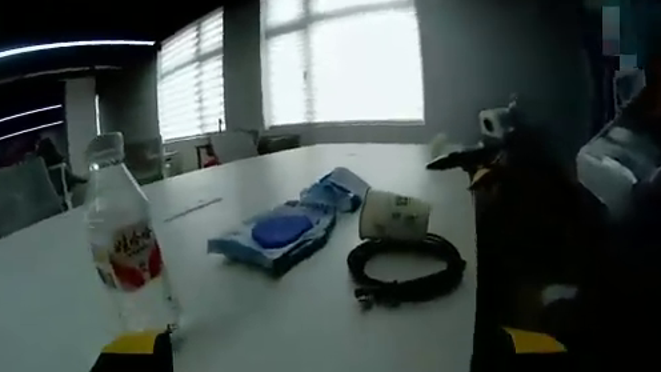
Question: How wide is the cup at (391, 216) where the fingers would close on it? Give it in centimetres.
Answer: 5.5

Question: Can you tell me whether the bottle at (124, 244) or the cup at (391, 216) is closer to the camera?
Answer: bottle

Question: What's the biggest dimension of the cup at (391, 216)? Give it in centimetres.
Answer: 8.1

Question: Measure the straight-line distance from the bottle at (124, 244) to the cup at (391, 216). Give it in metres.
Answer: 0.278

